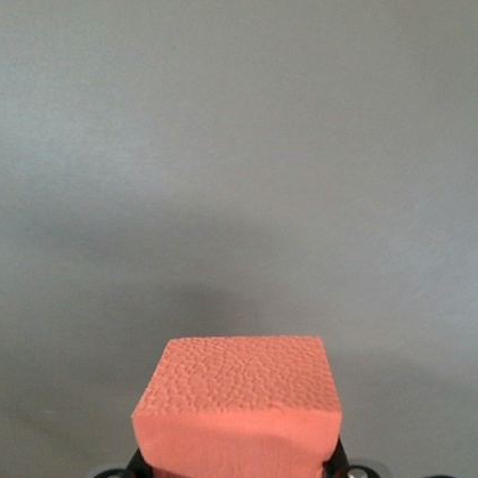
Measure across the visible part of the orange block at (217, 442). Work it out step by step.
Real size ≈ 5.9 cm
Edge pixels: (137, 442), (335, 442)
Size in the image = 335 - 137 = 198 px
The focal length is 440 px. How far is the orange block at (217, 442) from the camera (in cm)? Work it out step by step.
Depth = focal length × real size / size in the image = 440 × 5.9 / 198 = 13.1 cm
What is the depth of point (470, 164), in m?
0.256
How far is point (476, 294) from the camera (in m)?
0.260
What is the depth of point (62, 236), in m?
0.263
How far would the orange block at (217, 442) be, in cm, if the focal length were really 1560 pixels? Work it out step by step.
Depth = focal length × real size / size in the image = 1560 × 5.9 / 198 = 46.5 cm
